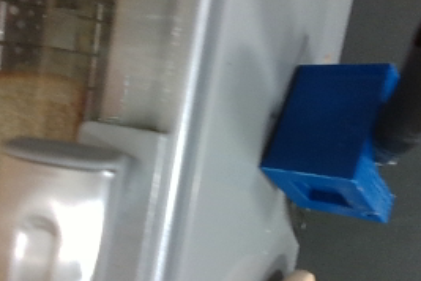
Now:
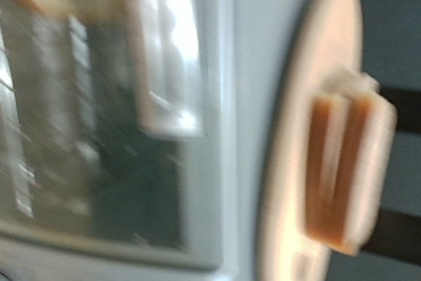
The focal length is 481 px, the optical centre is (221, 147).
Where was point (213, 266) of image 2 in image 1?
out of view
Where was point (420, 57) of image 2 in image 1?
[373, 279]
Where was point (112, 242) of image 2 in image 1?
out of view
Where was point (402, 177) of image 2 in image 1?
out of view
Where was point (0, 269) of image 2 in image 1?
out of view
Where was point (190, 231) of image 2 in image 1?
out of view
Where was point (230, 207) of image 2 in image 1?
out of view
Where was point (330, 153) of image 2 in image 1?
out of view
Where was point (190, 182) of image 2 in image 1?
out of view
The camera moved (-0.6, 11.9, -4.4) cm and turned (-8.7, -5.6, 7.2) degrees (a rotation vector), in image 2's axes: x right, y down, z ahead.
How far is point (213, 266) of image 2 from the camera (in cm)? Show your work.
In image 1: out of view, so can't triangulate
Depth by eye ≈ 23.8 cm
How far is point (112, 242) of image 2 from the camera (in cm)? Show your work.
In image 1: out of view, so can't triangulate
Depth by eye ≈ 25.3 cm
